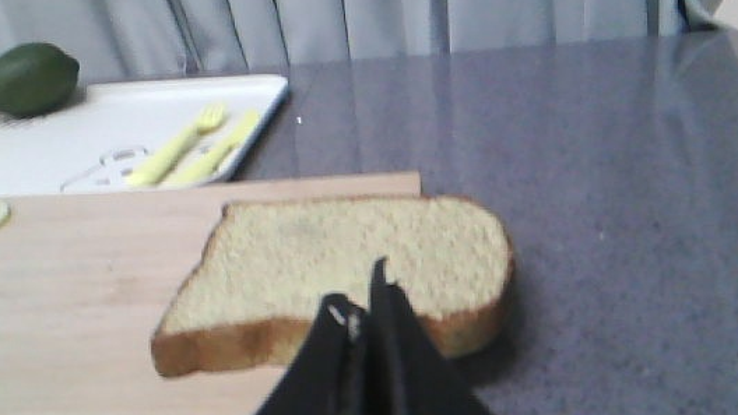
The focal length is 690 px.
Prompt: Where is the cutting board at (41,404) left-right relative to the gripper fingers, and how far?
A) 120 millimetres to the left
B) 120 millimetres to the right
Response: A

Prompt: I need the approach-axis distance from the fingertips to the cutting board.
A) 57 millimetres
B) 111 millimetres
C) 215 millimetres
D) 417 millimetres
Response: B

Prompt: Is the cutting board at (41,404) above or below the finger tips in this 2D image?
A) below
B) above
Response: A

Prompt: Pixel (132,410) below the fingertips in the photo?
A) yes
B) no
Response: A

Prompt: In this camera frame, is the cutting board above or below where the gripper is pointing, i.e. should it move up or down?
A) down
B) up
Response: A

